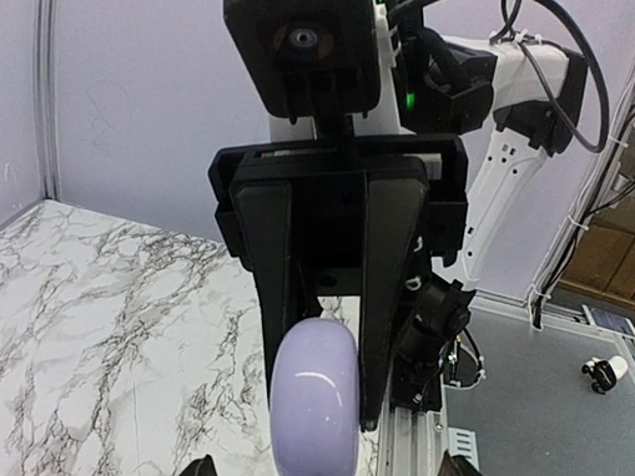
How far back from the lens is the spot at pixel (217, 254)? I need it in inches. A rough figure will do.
Approximately 27in.
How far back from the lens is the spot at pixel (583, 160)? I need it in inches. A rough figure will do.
Approximately 24in.
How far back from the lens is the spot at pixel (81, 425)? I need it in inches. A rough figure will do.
Approximately 15in.
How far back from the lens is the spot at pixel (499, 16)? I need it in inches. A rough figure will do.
Approximately 21in.
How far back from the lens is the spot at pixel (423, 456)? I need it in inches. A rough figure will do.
Approximately 17in.
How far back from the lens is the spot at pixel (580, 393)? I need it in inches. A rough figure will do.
Approximately 22in.
